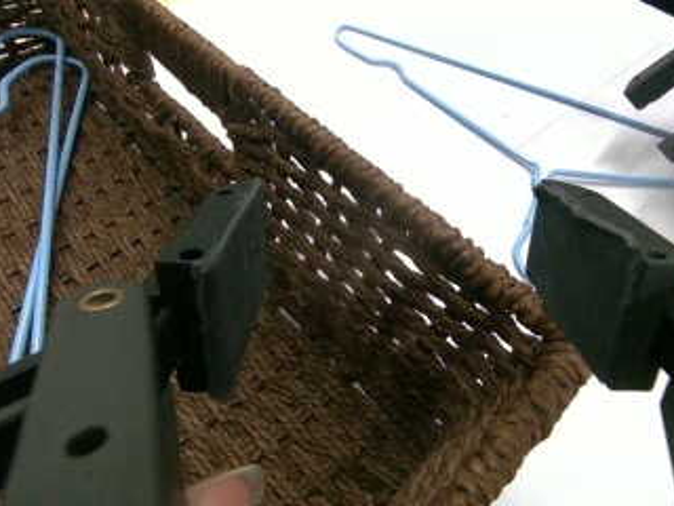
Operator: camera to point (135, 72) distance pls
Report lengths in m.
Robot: 0.241
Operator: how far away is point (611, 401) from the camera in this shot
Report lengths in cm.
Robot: 21.9
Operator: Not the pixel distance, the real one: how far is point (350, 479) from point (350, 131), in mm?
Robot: 223
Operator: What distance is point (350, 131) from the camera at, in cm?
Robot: 32.3
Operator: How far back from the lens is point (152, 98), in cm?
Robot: 24.2
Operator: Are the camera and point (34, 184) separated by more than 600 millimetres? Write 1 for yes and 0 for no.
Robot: 0
